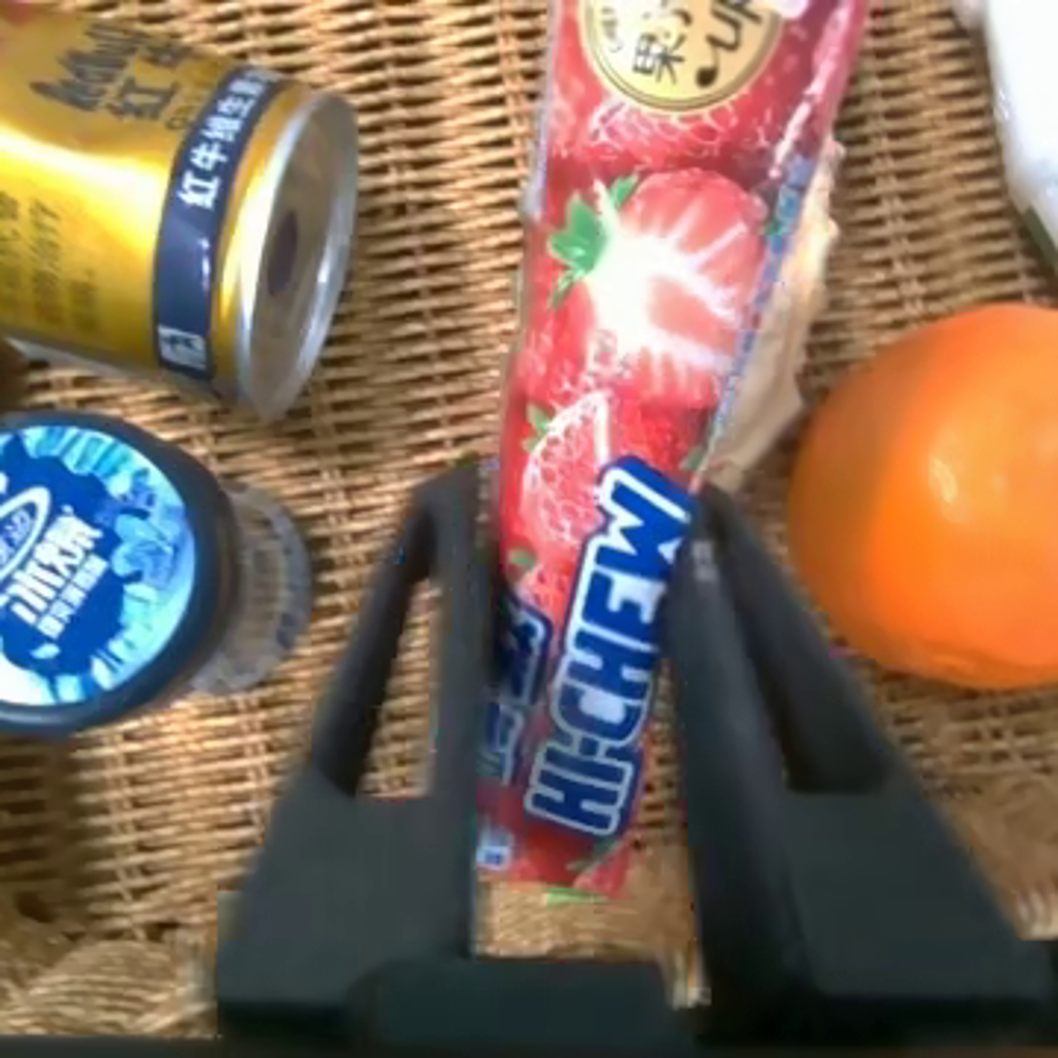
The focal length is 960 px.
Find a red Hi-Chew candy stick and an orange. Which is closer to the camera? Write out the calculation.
Red Hi-Chew candy stick: at (712, 210), depth ≈ 9.2 cm
Orange: at (1006, 471), depth ≈ 15.5 cm
Comparison: 9.2 < 15.5
Closer: red Hi-Chew candy stick
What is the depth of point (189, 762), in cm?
21.9
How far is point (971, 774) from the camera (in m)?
0.220
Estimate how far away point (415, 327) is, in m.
0.227
